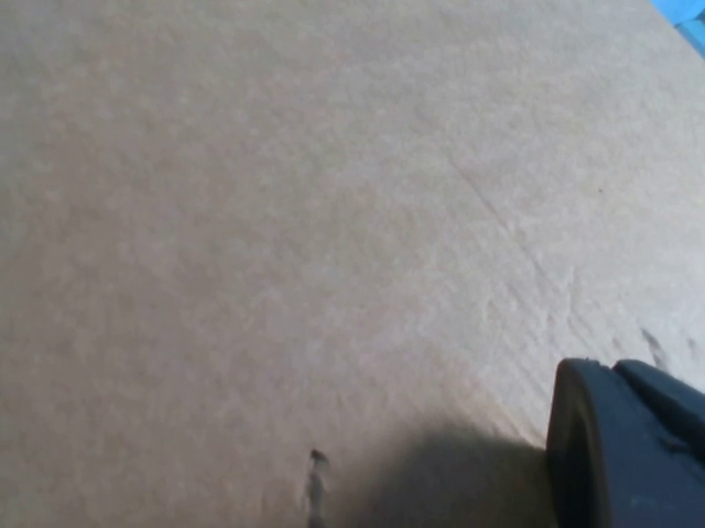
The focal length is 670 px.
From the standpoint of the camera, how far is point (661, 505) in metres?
0.073

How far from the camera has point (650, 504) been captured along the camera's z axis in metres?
0.073
